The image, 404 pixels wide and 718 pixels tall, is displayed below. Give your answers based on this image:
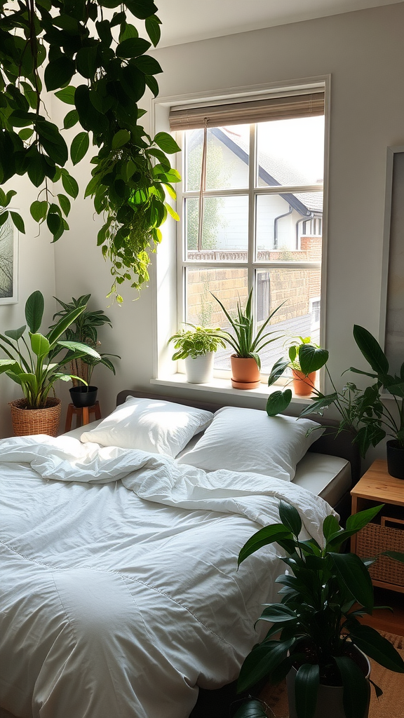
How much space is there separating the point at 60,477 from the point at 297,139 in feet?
7.60

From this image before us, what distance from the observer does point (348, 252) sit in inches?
125

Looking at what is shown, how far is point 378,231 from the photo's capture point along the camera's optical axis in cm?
309

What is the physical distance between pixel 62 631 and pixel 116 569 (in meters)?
0.31

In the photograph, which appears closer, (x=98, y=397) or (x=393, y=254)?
(x=393, y=254)

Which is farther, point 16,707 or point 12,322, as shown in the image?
point 12,322

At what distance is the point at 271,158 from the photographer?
3.57 metres

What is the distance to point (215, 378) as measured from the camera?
3.95 meters

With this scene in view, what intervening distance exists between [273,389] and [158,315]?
90 cm

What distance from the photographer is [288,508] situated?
1.71 meters

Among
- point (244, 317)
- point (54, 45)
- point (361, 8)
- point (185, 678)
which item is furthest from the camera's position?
point (244, 317)

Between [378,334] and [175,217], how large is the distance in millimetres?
2360

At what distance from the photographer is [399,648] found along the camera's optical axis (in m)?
2.48

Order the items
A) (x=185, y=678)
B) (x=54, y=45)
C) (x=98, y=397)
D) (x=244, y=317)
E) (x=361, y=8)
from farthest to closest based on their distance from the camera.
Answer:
(x=98, y=397)
(x=244, y=317)
(x=361, y=8)
(x=185, y=678)
(x=54, y=45)

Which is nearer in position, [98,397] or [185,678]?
[185,678]

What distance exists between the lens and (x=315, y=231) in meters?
3.48

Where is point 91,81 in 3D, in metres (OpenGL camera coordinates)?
(-0.11, 0.27, -0.58)

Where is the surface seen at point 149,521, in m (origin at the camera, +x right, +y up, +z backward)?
(-0.21, -0.65, -2.38)

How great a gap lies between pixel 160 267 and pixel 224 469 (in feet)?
4.96

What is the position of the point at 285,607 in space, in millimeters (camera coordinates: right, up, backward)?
(222, -666, -1590)

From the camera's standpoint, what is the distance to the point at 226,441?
10.0 ft

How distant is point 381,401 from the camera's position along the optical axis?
3160 millimetres

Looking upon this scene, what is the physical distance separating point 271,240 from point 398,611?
2.14 metres
